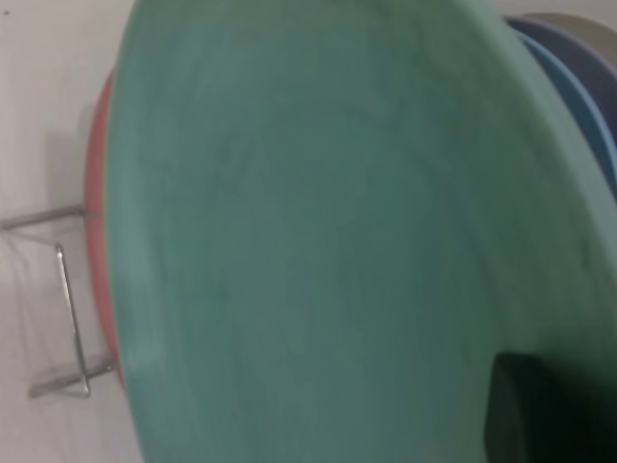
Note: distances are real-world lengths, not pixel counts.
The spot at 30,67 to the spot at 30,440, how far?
19.7 centimetres

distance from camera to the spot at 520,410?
10.3 centimetres

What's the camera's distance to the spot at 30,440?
33.5 centimetres

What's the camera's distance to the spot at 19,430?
33.3 centimetres

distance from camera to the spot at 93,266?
35.4 centimetres

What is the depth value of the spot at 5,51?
34.5 centimetres

